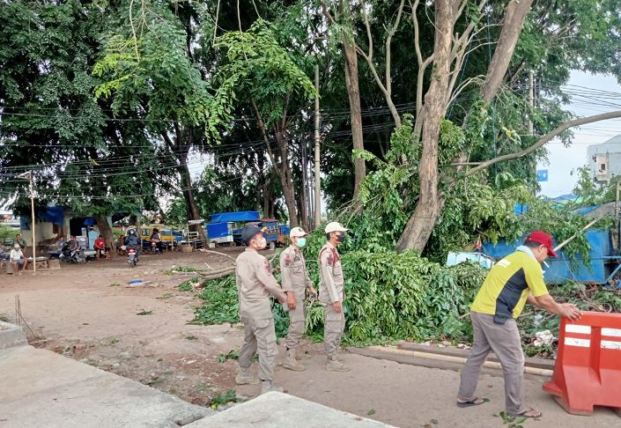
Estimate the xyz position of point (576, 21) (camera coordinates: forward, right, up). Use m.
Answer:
(14.43, 8.41, 6.08)

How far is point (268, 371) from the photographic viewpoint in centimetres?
449

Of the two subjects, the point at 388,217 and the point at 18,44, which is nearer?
the point at 388,217

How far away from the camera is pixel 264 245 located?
462 centimetres

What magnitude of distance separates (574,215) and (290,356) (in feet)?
21.0

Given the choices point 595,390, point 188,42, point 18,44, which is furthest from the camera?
point 188,42

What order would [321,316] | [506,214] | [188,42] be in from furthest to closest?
[188,42] > [506,214] > [321,316]

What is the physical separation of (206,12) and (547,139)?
8.42 m

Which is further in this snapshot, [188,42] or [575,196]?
[188,42]

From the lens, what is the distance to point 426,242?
8938 mm

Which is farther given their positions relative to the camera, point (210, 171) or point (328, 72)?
point (210, 171)

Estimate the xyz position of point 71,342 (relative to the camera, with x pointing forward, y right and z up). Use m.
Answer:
(6.82, -3.57, -1.92)

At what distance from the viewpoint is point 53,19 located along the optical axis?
58.6 ft

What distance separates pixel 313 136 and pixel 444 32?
13.1 m

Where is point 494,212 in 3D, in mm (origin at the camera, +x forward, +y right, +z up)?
(8719, 3515, 25)

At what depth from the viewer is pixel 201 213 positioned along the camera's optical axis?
109 ft

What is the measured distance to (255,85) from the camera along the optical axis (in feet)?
47.5

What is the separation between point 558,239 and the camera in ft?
28.0

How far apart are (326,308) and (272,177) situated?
24.3m

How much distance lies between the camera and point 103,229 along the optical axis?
77.2 feet

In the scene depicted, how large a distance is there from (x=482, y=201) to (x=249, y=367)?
5.79m

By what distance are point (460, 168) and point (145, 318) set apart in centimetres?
675

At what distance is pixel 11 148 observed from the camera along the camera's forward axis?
18.9m
